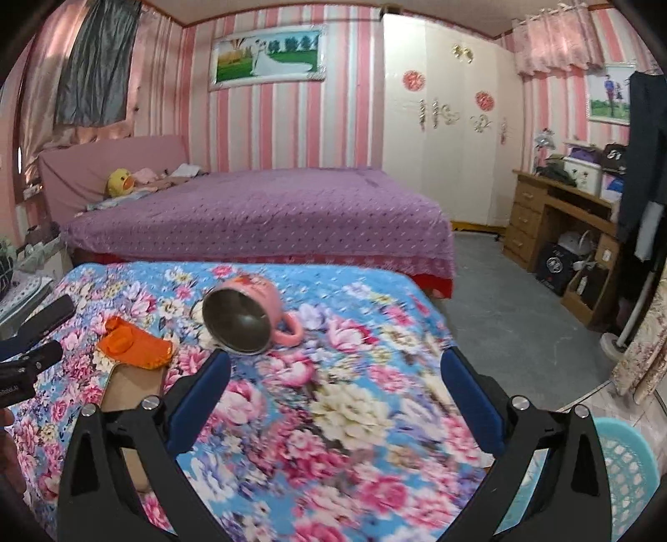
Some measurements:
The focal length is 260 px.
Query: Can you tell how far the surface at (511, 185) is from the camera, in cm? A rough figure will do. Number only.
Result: 212
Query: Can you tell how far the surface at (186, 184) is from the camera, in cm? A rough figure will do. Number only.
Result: 175
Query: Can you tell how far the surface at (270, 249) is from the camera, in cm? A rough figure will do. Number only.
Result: 94
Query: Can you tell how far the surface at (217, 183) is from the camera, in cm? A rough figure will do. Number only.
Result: 153
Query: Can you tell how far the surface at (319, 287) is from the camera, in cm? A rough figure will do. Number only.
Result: 35
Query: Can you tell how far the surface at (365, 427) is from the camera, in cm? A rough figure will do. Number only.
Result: 18
